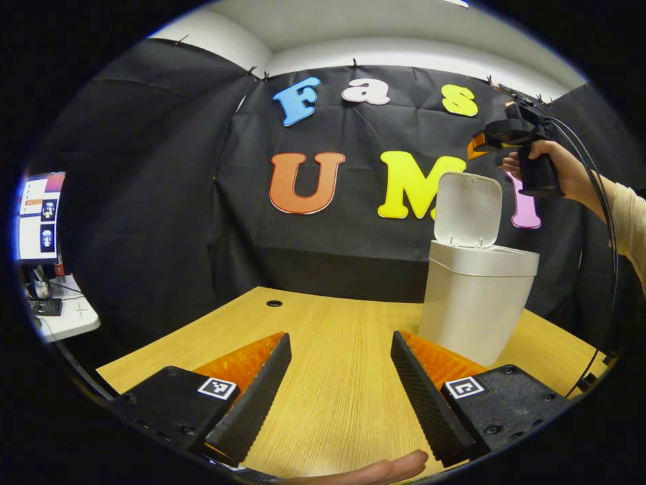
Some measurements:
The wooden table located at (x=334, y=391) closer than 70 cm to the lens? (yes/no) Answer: yes
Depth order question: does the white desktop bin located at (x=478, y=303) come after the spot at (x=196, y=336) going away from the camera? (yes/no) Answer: no
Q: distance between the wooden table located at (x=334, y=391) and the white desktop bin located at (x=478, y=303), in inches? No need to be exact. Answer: 11 in
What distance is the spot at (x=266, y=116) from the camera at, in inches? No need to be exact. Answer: 33 in
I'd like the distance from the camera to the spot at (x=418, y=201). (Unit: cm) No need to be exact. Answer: 76 cm
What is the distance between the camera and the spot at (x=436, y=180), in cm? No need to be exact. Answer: 75 cm
